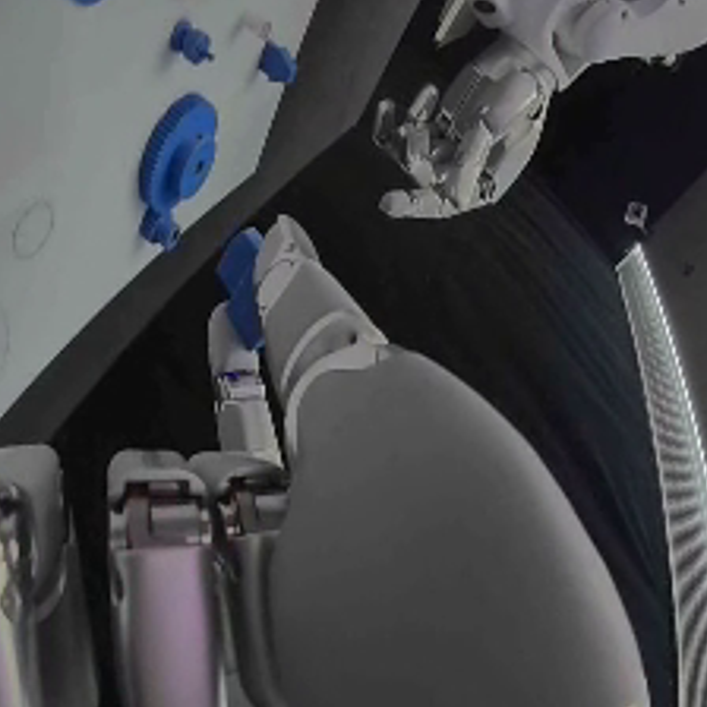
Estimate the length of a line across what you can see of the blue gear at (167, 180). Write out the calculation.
True size ≈ 7.4 cm
Edges: (143, 231), (204, 103)
Size in the image = √((204 - 143)² + (231 - 103)²) = 142 px
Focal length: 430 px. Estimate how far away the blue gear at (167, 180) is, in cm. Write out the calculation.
Depth = focal length · true size / size in the image = 430 · 7.4 / 142 = 22.4 cm
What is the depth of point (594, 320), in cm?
196.2
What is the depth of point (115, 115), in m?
0.165
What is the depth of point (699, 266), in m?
1.936
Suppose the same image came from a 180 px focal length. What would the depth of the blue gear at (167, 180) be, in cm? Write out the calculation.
Depth = focal length · true size / size in the image = 180 · 7.4 / 142 = 9.4 cm
